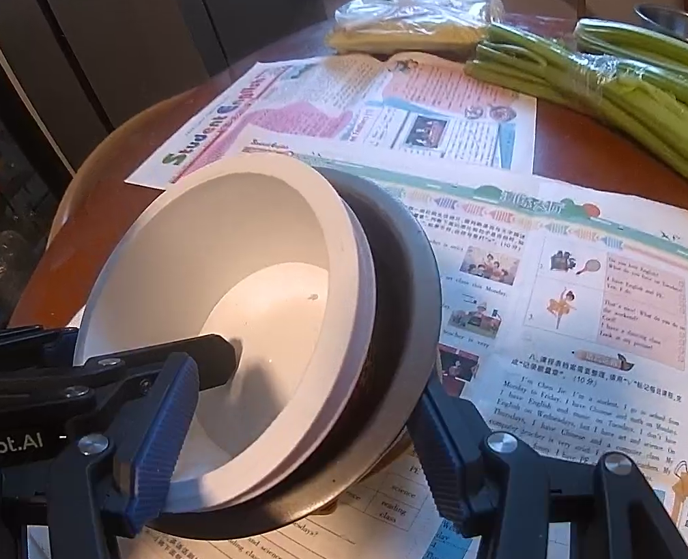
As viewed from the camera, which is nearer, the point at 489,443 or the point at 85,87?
the point at 489,443

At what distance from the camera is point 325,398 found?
85 millimetres

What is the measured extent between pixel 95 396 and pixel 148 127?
48.0 centimetres

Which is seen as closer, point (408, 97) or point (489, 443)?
point (489, 443)

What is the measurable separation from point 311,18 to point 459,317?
1.273 m

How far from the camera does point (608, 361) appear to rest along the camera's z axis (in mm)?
189

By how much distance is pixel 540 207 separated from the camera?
26.6 centimetres

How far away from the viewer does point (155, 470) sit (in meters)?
0.076

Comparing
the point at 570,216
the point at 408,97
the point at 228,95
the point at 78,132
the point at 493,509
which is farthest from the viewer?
the point at 78,132

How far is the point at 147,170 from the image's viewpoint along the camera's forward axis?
396mm

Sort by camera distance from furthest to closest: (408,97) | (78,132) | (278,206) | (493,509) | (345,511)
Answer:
(78,132), (408,97), (345,511), (278,206), (493,509)

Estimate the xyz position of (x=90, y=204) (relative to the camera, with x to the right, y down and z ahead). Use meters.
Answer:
(-0.269, -0.078, 0.382)

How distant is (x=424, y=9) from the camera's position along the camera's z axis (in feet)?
1.394

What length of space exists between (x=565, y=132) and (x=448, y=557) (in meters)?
0.330

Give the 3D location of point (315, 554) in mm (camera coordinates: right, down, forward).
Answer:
(-9, 126, 162)

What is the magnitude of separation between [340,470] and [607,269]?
0.707ft

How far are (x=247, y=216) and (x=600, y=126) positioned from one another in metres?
0.341

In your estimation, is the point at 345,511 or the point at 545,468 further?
the point at 345,511

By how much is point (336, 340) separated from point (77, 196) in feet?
1.813

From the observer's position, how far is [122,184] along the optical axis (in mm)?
390

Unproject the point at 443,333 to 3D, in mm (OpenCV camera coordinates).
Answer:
(55, 30, 224)

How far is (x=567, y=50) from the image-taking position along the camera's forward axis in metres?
0.311

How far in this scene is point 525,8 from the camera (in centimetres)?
98.4
